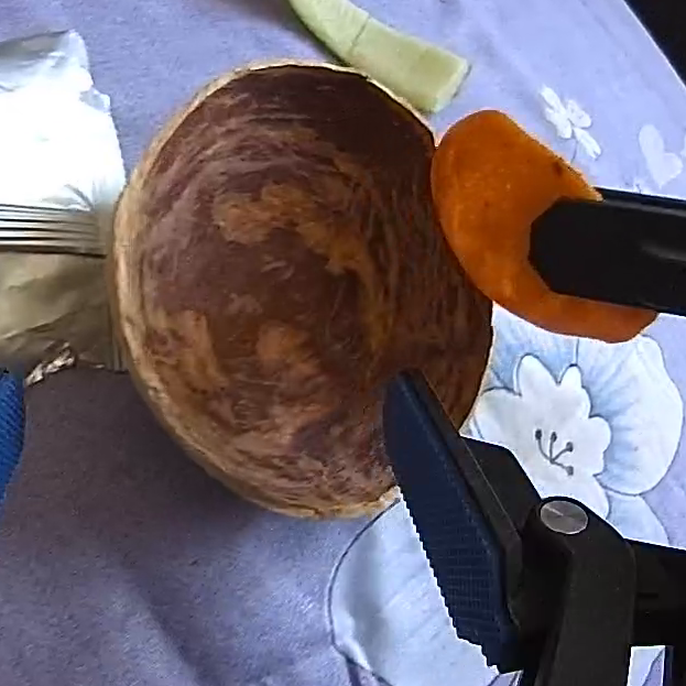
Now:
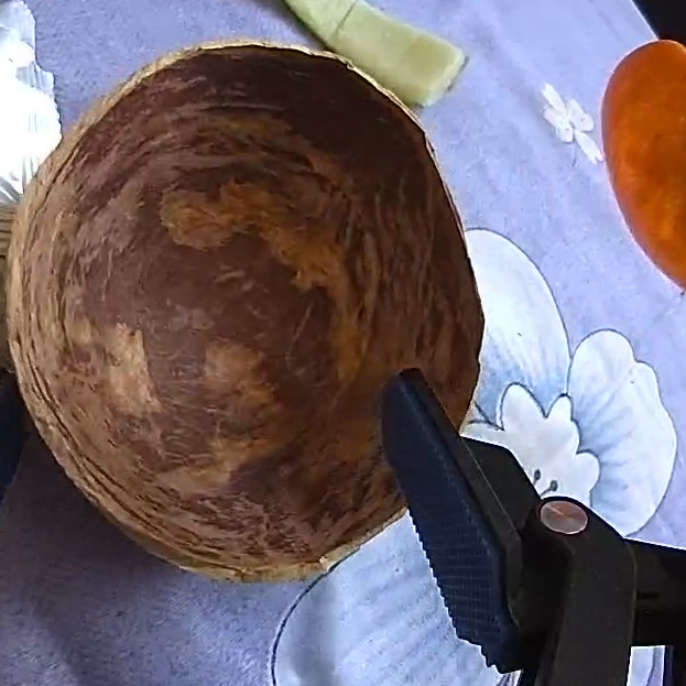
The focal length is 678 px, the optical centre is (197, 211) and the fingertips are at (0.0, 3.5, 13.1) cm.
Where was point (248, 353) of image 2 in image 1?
[294, 332]
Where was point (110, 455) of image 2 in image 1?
[195, 423]
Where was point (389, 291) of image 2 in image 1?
[408, 272]
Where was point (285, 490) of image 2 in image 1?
[338, 447]
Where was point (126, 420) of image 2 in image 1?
[201, 393]
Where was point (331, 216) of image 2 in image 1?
[355, 209]
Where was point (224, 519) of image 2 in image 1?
[292, 472]
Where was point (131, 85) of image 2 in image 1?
[196, 103]
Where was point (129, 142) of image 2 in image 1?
[188, 152]
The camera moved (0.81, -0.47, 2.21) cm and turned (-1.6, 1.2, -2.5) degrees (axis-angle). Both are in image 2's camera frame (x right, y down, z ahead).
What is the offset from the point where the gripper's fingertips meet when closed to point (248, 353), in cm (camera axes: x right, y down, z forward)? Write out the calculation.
Match in image 1: (294, 332)
Lens distortion: small
With the camera's turn undone = (294, 332) rotated by (1.6, -1.2, 2.5) degrees = (274, 316)
Shift in y = 316 - 353 = -37 px
Pixels from centre = 316 - 211 = 105 px
Depth = (focal length · move down - pixels from centre · move ahead) / shift = (678 · (-0.47) - 105 · 2.21) / (-37) = (-318.66 - 232.05) / (-37) = -550.71 / (-37) = 14.9 cm
Right of the camera = (x - centre x) · depth / focal length = (248 - 197) · 14.9 / 678 = 1.1 cm
Down from the camera = (y - centre y) · depth / focal length = (353 - 211) · 14.9 / 678 = 3.1 cm
From the fingertips = (right, down, depth) - fingertips = (1.1, 3.1, 14.9) - (0.0, 3.5, 13.1) = (1.1, -0.4, 1.8) cm
If I closed now, would that point be between the fingertips? no
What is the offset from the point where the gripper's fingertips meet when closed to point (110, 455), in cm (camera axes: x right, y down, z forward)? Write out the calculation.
Match in image 1: (195, 423)
Lens distortion: too large to triangulate
Depth ≈ 11.6 cm
Right of the camera ≈ -1.6 cm
Down from the camera ≈ 4.4 cm
From the fingertips = (right, down, depth) - fingertips = (-1.6, 4.4, 11.6) - (0.0, 3.5, 13.1) = (-1.6, 0.9, -1.5) cm
If I closed now, would that point be between the fingertips? yes
